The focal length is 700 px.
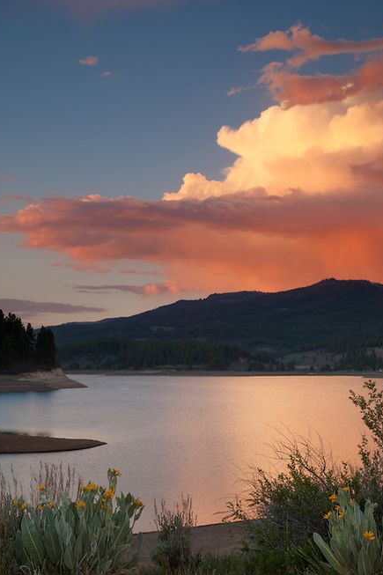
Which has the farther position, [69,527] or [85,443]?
[85,443]

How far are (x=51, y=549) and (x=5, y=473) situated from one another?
2260 cm

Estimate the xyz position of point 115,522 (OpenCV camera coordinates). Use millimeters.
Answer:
(-1053, 3272, 9704)

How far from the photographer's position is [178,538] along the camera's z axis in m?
12.0

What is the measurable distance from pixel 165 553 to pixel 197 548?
443 centimetres

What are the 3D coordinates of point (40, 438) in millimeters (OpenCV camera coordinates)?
(-9278, 9297, 42874)

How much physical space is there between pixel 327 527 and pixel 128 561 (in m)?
3.28

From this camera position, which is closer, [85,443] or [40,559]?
[40,559]

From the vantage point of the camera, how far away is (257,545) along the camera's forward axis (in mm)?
11371

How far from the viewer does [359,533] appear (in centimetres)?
845

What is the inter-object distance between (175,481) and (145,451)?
10601 mm

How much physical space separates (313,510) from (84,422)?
4924 centimetres

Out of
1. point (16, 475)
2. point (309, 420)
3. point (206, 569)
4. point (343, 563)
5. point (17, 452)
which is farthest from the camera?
point (309, 420)

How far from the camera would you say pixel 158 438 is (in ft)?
152

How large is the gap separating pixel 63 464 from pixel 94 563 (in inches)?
1033

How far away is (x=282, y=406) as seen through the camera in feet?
260

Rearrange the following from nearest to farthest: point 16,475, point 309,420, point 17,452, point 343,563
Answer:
point 343,563 → point 16,475 → point 17,452 → point 309,420

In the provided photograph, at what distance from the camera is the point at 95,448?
41.3m

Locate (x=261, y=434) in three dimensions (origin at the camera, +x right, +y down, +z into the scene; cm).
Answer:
(503, 1052, 4985)

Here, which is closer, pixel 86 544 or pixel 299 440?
pixel 86 544

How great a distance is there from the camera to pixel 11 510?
10052 mm

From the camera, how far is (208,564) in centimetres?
1053

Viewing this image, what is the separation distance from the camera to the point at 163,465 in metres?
33.8
